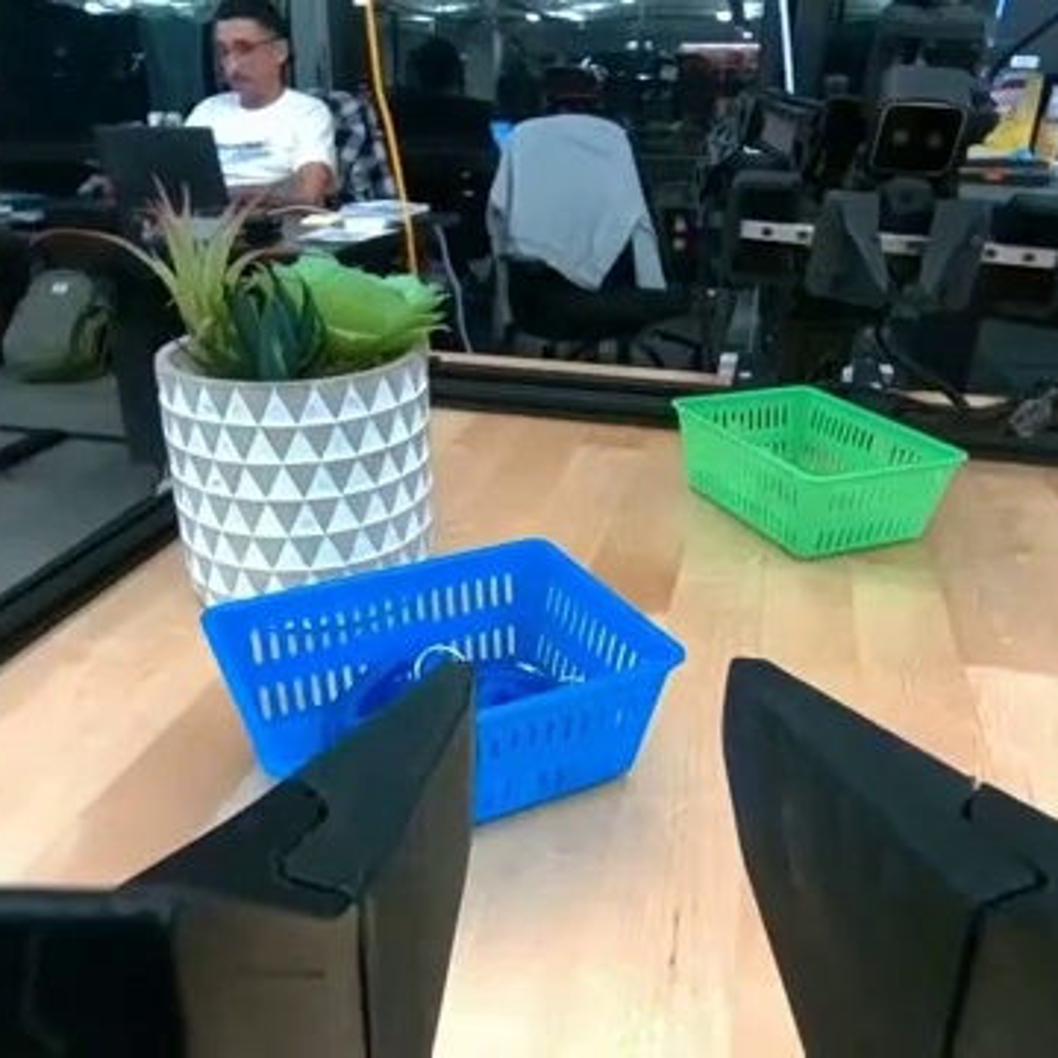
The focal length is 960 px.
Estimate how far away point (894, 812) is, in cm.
6.9
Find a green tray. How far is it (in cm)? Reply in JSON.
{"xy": [856, 509], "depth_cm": 53.1}
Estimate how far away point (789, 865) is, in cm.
8.5
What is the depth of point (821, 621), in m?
0.482
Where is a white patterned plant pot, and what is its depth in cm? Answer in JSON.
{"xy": [301, 468], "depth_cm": 43.0}
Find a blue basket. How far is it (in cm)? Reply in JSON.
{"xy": [509, 603], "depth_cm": 43.0}
